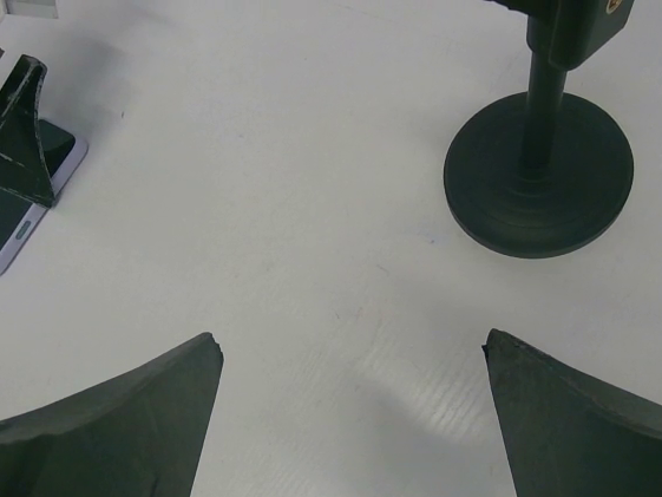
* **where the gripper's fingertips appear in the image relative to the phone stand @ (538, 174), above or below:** below
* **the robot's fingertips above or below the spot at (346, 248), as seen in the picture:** below
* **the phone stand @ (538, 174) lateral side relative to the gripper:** right
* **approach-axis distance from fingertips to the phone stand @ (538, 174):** 0.148 m
